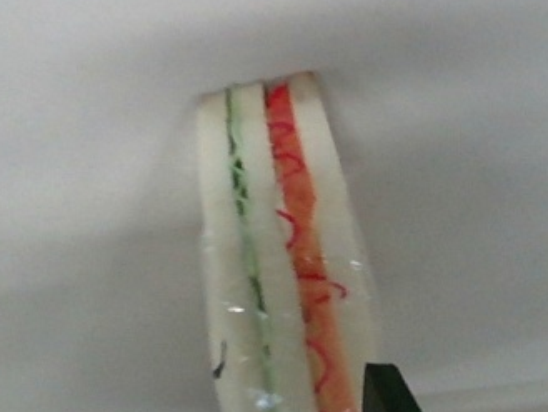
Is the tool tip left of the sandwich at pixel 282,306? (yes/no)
yes
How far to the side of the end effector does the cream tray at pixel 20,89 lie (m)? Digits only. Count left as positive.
0.07
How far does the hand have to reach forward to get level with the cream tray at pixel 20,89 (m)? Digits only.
0.10
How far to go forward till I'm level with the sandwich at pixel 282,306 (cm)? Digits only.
2
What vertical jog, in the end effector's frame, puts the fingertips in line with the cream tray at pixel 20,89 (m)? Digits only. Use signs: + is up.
0.07
